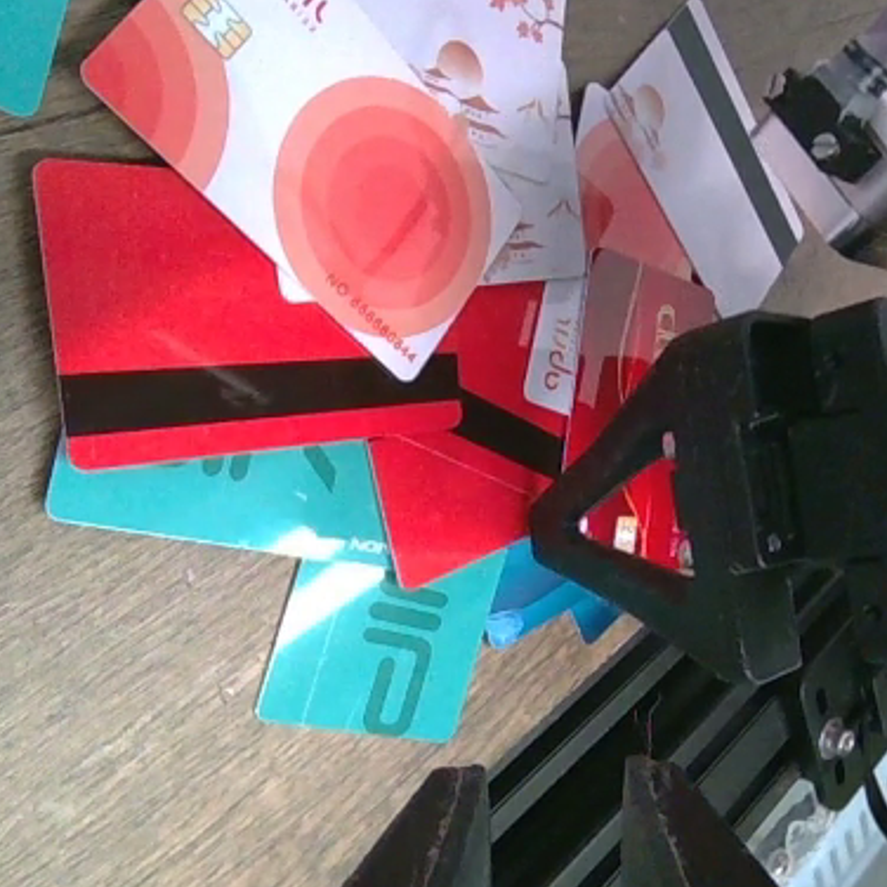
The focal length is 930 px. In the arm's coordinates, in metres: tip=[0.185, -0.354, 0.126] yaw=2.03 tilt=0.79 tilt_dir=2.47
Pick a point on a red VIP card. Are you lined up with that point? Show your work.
Red VIP card: pixel (182, 350)
Spot straight below the gripper: (157, 607)
Offset right in the picture: about 0.006 m
Offset up in the picture: about 0.050 m
Picture right, in the arm's axes = (cos(yaw), sin(yaw)) = (cos(2.03), sin(2.03)) = (-0.443, 0.896)
Picture up, in the arm's axes = (-sin(yaw), cos(yaw)) = (-0.896, -0.443)
Move = offset right * picture right + offset up * picture up = 0.006 * (-0.443, 0.896) + 0.050 * (-0.896, -0.443) = (-0.047, -0.017) m
New position = tip + move = (0.185, -0.354) + (-0.047, -0.017) = (0.138, -0.371) m
Distance to move = sqrt((-0.047)^2 + (-0.017)^2) = 0.050 m
Lined up (within 0.02 m)? 0.050 >= 0.02, so no
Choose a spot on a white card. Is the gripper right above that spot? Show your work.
White card: pixel (680, 114)
Spot straight below the gripper: (157, 607)
Offset right in the picture: about 0.151 m
Offset up in the picture: about 0.117 m
Picture right, in the arm's axes = (cos(yaw), sin(yaw)) = (cos(2.03), sin(2.03)) = (-0.443, 0.896)
Picture up, in the arm's axes = (-sin(yaw), cos(yaw)) = (-0.896, -0.443)
Move = offset right * picture right + offset up * picture up = 0.151 * (-0.443, 0.896) + 0.117 * (-0.896, -0.443) = (-0.172, 0.083) m
New position = tip + move = (0.185, -0.354) + (-0.172, 0.083) = (0.013, -0.271) m
Distance to move = sqrt((-0.172)^2 + 0.083^2) = 0.191 m
Lined up (within 0.02 m)? 0.191 >= 0.02, so no
